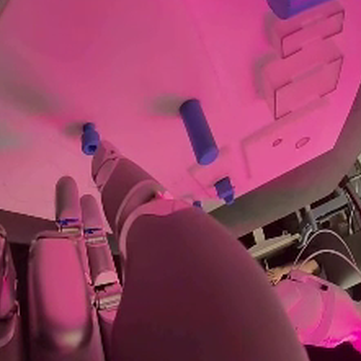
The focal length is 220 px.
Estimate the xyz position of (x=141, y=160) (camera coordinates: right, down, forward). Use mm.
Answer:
(-38, -16, 217)

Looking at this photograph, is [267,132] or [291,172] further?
[291,172]

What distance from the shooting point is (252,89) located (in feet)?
0.618

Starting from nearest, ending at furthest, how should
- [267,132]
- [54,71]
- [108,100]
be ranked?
[54,71], [108,100], [267,132]

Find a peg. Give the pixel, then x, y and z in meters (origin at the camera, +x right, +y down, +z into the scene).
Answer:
[198,129], at (0.012, -0.028, 0.151)

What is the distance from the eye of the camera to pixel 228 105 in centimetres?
19.6

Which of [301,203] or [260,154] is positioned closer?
[260,154]

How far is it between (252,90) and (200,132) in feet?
0.246

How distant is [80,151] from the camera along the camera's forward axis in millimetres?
172

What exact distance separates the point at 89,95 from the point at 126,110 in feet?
0.102

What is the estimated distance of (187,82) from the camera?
0.161 metres

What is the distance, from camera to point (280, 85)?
16.5cm

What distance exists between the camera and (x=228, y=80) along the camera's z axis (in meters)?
0.173

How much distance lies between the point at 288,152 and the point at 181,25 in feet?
0.763

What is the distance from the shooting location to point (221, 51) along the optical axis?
14.9cm

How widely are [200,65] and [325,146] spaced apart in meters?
0.287

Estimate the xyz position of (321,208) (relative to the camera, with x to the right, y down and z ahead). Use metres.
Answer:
(0.973, 0.101, 1.375)

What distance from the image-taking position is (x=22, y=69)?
0.102 meters
